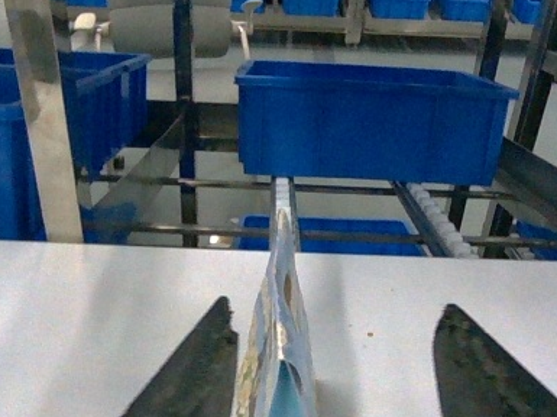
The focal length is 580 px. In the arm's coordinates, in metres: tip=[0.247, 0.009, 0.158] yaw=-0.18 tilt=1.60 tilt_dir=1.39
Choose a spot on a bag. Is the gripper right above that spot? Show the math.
Bag: pixel (281, 403)
Spot straight below the gripper: below the picture
Gap right in the picture ≈ -0.008 m
Gap up in the picture ≈ 0.112 m
Picture right, in the arm's axes = (cos(yaw), sin(yaw)) = (cos(-0.18), sin(-0.18)) = (0.984, -0.179)
Picture up, in the arm's axes = (-sin(yaw), cos(yaw)) = (0.179, 0.984)
Move = gap right * picture right + gap up * picture up = -0.008 * (0.984, -0.179) + 0.112 * (0.179, 0.984) = (0.012, 0.112) m
Goal = tip + move = (0.247, 0.009) + (0.012, 0.112) = (0.259, 0.121) m
Distance to move = sqrt(0.012^2 + 0.112^2) = 0.113 m
Lined up (within 0.02 m)? 0.113 >= 0.02, so no
